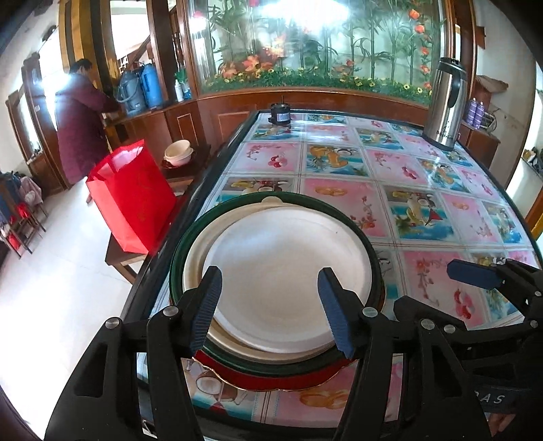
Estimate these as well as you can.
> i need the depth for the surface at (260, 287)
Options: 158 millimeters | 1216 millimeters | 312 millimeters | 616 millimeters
158 millimeters
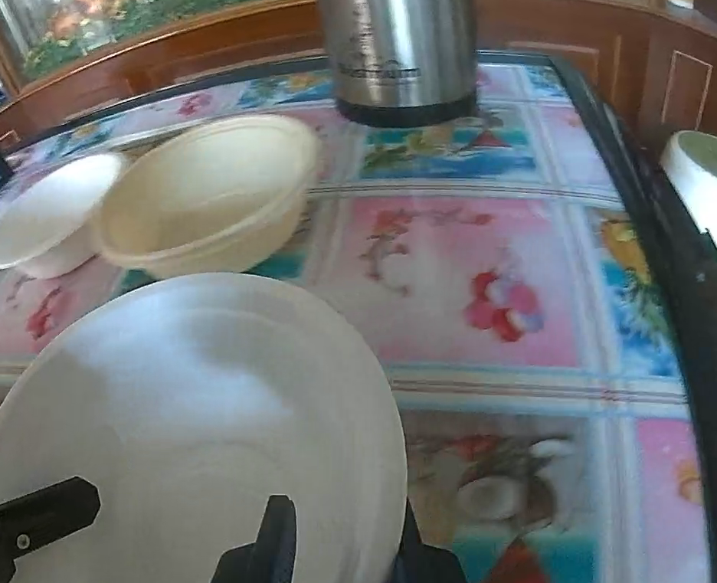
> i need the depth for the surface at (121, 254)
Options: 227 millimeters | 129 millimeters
227 millimeters
